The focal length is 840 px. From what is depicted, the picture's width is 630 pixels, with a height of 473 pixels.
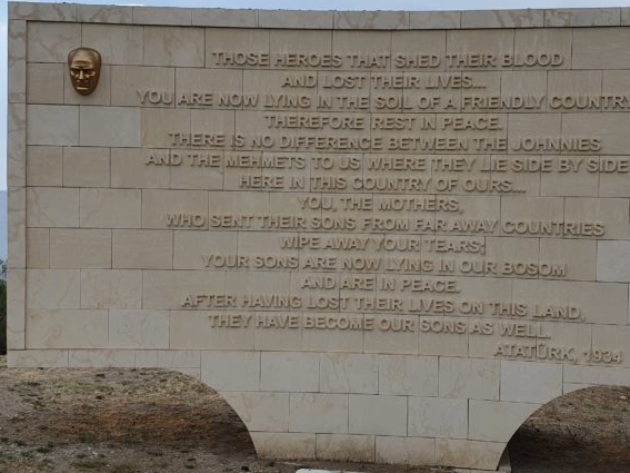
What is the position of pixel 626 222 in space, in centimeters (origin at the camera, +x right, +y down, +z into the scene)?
(368, -17, 982)

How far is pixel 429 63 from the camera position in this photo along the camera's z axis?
1030 cm

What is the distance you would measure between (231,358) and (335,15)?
14.6 ft

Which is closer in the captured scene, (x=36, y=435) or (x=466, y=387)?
(x=466, y=387)

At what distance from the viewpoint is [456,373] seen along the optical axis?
10.3 meters

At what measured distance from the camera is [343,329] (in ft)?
34.5

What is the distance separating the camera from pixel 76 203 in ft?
35.0

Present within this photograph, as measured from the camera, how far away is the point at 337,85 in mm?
10431

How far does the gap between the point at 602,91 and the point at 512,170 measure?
1.40 m

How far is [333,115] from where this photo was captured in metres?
10.4

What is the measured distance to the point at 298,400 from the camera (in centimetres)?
1063

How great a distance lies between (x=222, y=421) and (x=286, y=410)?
3037 mm

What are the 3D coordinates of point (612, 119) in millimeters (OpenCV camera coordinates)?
(3535, -1386, 9857)

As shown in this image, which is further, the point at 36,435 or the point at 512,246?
the point at 36,435

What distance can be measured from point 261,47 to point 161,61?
4.11ft

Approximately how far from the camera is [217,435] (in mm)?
12476

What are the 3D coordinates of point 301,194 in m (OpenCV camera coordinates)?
(-0.16, -0.52, 10.50)

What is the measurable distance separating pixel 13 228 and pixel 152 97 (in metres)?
2.35

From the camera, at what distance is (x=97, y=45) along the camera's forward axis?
34.9ft

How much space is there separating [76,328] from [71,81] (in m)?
3.06

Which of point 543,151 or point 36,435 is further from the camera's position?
point 36,435
